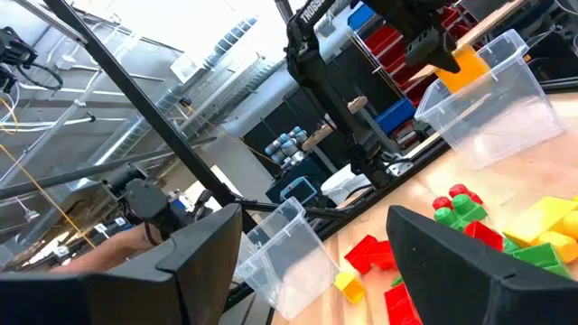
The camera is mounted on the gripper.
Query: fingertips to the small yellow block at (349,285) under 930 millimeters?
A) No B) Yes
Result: B)
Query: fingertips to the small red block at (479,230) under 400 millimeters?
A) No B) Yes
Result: B)
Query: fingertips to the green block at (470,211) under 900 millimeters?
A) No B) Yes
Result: B)
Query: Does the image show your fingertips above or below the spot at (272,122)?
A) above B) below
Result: B)
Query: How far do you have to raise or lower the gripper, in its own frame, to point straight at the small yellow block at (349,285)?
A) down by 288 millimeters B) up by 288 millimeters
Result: A)
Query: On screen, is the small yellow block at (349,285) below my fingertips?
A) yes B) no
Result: A)
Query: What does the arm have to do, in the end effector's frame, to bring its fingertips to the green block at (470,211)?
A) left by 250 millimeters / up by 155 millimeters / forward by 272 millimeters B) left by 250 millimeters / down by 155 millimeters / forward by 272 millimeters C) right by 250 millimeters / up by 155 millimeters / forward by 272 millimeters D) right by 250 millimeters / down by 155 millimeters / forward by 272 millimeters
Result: D)
